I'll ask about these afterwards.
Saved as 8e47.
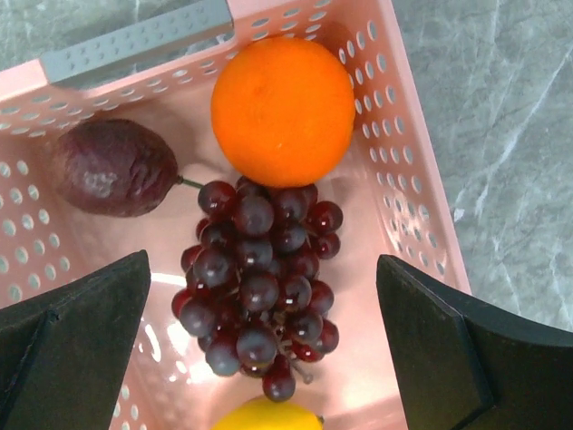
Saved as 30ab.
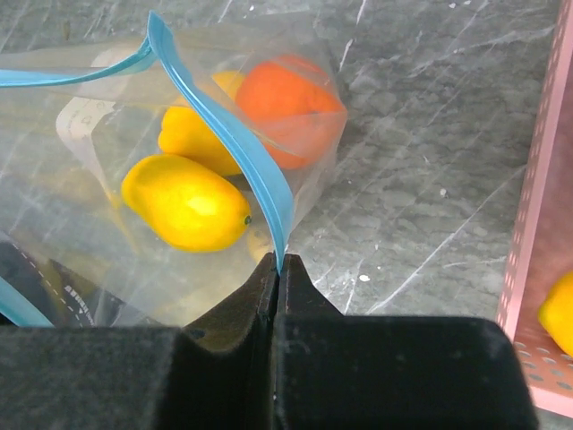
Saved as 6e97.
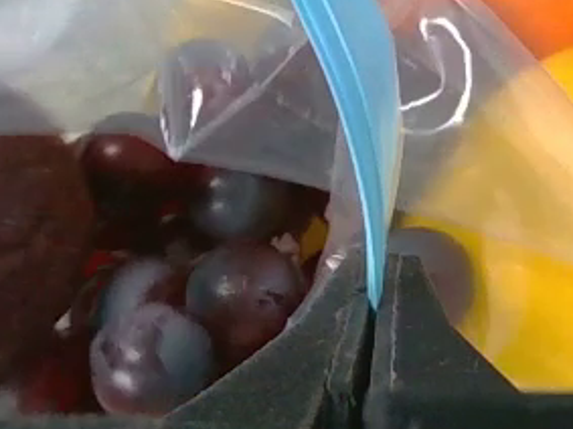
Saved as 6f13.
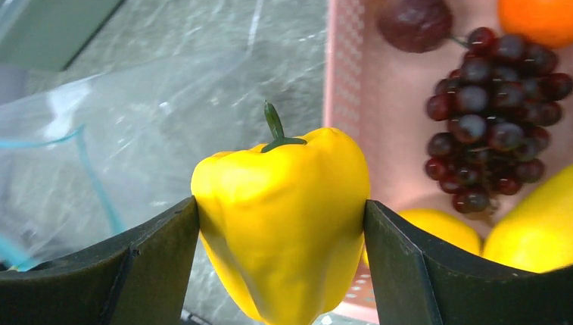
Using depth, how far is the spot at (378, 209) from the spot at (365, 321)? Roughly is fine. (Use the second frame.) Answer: About 30 centimetres.
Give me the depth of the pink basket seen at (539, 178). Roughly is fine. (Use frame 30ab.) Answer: Maybe 21 centimetres.
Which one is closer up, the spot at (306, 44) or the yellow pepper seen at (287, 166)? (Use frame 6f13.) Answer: Should be the yellow pepper seen at (287, 166).
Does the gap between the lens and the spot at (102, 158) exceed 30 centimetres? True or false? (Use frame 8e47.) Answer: False
